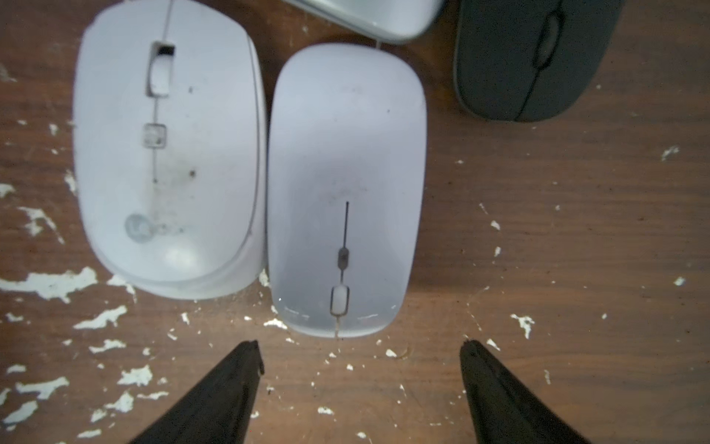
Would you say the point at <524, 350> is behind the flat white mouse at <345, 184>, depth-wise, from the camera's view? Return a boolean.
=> True
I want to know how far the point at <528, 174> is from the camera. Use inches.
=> Its depth is about 4.6 inches.
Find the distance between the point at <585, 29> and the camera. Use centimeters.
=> That's 8.5 centimeters.
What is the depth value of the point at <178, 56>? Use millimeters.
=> I'd say 78 millimeters.
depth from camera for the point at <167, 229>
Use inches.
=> Somewhere near 3.1 inches.
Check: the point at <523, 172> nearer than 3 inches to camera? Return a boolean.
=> False
